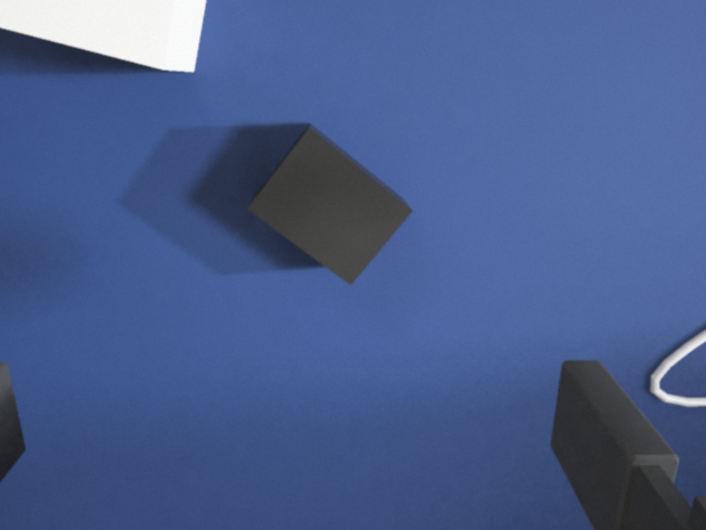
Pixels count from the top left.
[request] If you stretched a string from pixel x=451, y=190 straight to the block near x=329, y=205, how long would it be (mm)? Roughly is fine.
[reply] 57 mm.
[request] Say whether pixel x=39, y=447 is located less than 140 mm from the camera that shot this. Return a boolean.
[reply] False
[request] Distance of the block near x=329, y=205 from the lens (mm)? Roughly is fine.
[reply] 219 mm.
[request] For this image, is pixel x=451, y=190 less than 100 mm away from the camera? Return a boolean.
[reply] False
[request] For this image, is pixel x=387, y=495 less than 200 mm away from the camera? Return a boolean.
[reply] False
